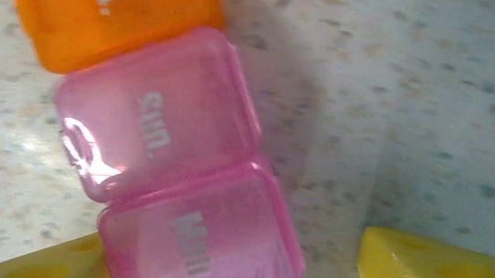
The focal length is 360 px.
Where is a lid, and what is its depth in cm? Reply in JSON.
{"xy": [206, 245], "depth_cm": 7.1}
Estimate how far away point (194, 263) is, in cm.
7.1
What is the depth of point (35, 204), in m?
0.100
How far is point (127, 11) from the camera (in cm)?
7.0
